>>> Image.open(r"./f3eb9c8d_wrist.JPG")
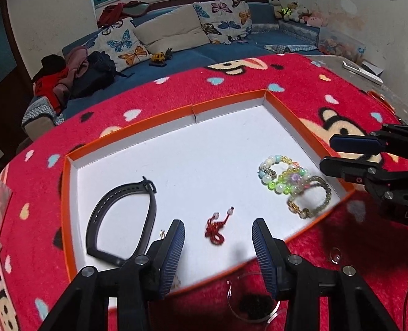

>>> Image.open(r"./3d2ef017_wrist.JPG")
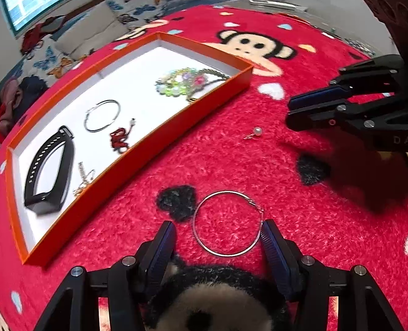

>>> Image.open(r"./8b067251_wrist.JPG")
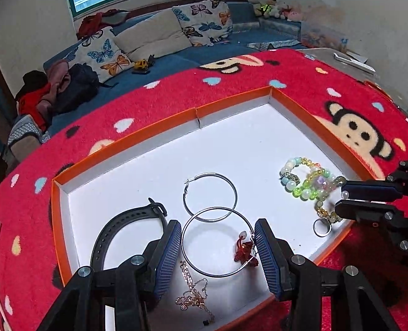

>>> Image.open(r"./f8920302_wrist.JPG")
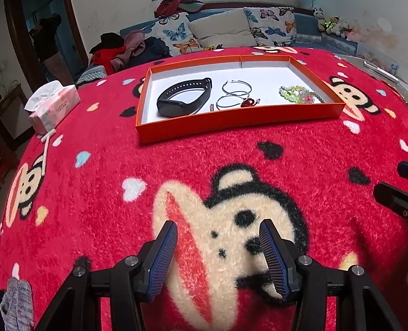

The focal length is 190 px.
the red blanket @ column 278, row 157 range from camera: 19.7 cm
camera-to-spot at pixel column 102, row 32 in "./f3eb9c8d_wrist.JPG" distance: 107.5 cm
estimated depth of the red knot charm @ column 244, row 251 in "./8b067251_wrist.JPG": 13.2 cm
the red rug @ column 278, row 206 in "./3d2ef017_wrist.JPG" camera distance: 13.0 cm
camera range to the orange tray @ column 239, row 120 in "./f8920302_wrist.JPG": 22.3 cm
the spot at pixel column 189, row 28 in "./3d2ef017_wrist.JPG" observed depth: 30.9 cm
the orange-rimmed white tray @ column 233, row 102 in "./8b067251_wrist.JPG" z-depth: 22.4 cm
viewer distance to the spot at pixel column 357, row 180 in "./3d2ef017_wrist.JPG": 13.0 cm
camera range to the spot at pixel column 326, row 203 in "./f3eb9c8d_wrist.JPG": 17.6 cm
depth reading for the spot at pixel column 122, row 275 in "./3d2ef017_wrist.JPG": 6.6 cm
